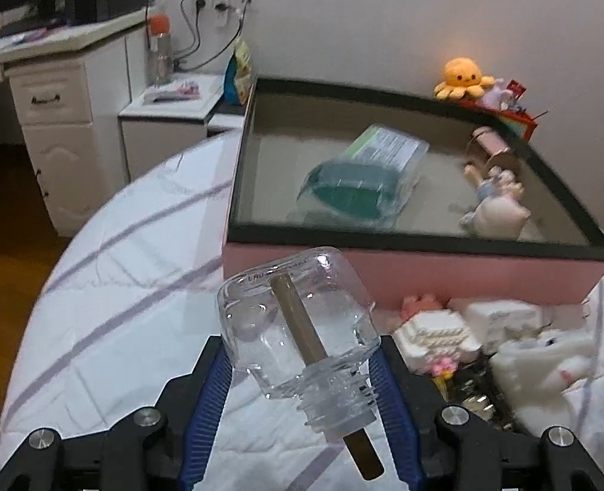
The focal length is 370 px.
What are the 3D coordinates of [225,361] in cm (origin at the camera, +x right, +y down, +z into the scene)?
(-2.4, 3.7, 11.2)

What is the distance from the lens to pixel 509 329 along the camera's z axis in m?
0.17

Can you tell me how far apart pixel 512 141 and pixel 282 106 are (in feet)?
0.82

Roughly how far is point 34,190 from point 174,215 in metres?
1.58

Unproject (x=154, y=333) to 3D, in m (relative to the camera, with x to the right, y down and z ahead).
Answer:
(-0.080, 0.048, 0.185)

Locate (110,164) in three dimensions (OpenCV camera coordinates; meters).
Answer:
(-0.607, -0.258, 1.050)

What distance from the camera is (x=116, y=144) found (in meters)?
1.05

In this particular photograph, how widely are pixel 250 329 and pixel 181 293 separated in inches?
4.11

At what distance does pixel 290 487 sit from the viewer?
13.6cm

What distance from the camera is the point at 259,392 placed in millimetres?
170

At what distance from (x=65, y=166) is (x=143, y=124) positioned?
28.9 cm

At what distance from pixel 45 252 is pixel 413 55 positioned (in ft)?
5.01

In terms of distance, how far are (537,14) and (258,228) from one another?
4.940 feet

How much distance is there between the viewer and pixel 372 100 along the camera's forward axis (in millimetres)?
364

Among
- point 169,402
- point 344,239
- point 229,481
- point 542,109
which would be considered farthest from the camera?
point 542,109

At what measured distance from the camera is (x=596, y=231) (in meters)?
0.23

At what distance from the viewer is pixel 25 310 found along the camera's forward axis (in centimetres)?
93.4

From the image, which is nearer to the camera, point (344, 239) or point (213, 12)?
point (344, 239)

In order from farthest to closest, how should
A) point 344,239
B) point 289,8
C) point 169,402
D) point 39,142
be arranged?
point 289,8
point 39,142
point 344,239
point 169,402

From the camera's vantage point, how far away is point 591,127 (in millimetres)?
1246

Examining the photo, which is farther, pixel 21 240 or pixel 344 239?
pixel 21 240

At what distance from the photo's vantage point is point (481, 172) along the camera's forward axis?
0.34 m

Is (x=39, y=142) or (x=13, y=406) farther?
(x=39, y=142)
